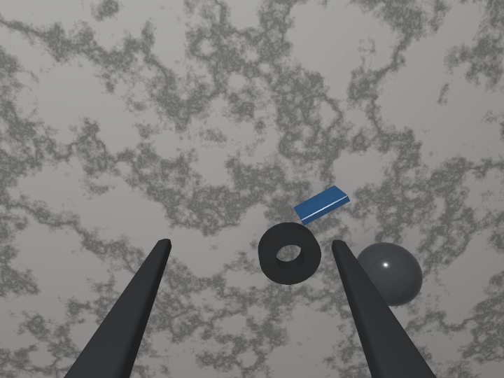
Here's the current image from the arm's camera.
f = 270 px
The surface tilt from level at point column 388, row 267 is 50°.
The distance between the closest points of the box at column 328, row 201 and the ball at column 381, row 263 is 2.6 in.
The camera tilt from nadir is 17°.
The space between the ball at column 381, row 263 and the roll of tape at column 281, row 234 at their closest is 1.5 in.
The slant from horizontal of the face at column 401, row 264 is 49°.
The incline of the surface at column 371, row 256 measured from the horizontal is 84°.
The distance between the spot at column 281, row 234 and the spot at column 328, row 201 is 2.4 in.
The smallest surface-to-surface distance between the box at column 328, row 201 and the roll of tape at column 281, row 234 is 0.5 in.
